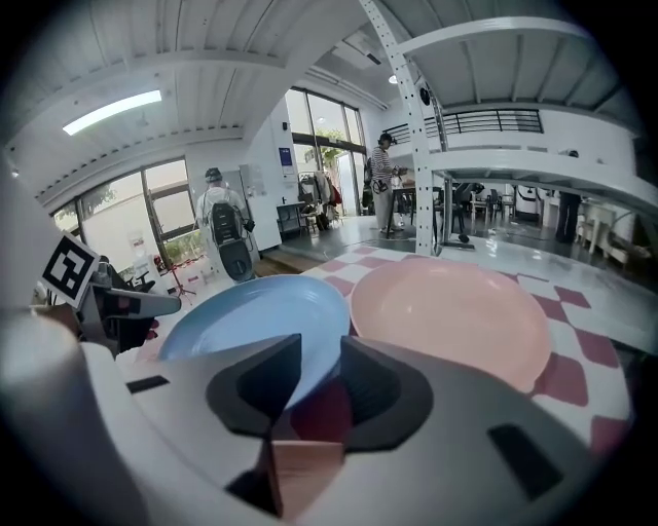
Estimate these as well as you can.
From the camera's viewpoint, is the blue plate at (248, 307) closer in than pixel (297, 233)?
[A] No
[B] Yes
[B] Yes
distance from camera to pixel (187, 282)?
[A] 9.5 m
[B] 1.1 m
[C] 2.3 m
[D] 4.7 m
[C] 2.3 m
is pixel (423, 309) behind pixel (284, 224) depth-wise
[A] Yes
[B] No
[B] No
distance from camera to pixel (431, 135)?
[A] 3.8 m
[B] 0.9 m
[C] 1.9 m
[A] 3.8 m
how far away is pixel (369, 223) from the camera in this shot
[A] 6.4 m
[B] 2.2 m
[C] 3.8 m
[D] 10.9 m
[C] 3.8 m
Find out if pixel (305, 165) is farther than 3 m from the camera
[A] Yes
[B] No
[A] Yes
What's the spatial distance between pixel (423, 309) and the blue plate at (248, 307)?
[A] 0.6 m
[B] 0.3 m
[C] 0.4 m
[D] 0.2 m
[B] 0.3 m
